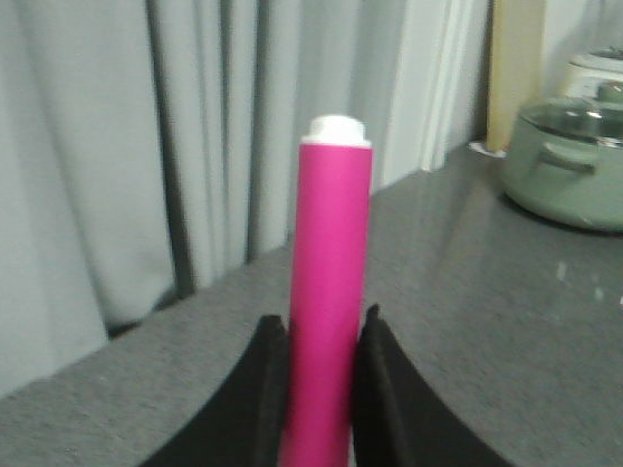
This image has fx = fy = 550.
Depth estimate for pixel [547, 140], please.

The depth is 28.7 in.

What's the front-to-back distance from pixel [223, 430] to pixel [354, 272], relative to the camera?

Around 1.2 in deeper.

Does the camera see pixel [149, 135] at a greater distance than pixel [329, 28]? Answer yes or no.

no

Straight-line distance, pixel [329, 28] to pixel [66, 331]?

approx 17.5 in

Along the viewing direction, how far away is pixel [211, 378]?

I'd say 19.2 in.

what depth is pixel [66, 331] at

The camera is 19.0 in from pixel [66, 331].

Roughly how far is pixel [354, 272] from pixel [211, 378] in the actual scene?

16.2 in or so.

